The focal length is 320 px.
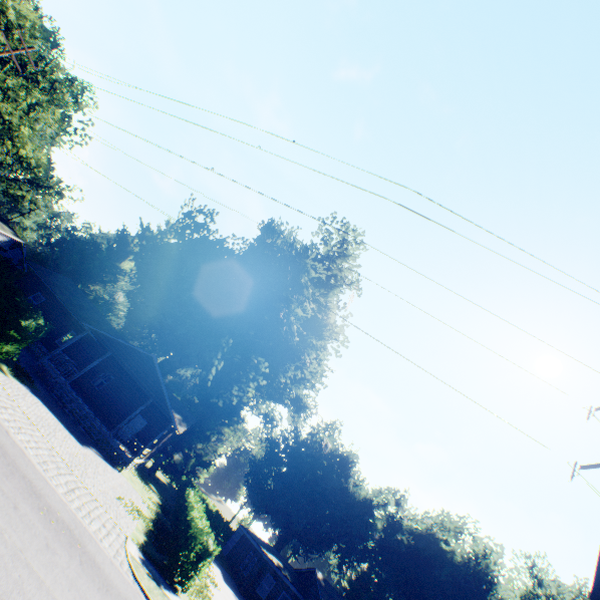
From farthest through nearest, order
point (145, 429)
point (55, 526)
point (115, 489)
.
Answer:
point (145, 429) > point (115, 489) > point (55, 526)

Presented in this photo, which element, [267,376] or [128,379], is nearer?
[128,379]

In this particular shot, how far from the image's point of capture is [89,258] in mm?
44660

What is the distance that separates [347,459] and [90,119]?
302 feet

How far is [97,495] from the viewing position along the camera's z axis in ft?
47.1

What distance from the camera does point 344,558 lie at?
4800 centimetres

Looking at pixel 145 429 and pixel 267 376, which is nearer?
pixel 145 429

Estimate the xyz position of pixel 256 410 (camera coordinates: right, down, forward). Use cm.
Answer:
(-689, 1733, 4974)

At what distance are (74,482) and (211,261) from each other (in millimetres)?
22917

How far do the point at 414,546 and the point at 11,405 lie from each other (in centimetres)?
4518

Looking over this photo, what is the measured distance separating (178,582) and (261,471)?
4341 cm

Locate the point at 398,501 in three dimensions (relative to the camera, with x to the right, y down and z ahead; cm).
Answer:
(1315, 2692, 4274)

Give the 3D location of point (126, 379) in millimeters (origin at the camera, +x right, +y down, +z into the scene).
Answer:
(-15861, 7303, 28961)

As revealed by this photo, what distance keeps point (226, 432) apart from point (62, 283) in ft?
79.9

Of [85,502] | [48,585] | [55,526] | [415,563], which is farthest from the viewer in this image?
[415,563]

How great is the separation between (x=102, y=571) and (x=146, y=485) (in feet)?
70.0

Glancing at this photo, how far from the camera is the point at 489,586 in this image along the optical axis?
113ft

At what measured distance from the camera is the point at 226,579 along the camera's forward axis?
26.6m

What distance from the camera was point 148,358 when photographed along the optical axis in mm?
25673

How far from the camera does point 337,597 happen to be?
2866cm

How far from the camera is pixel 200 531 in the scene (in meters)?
14.9

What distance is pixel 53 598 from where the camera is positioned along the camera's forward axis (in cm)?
666
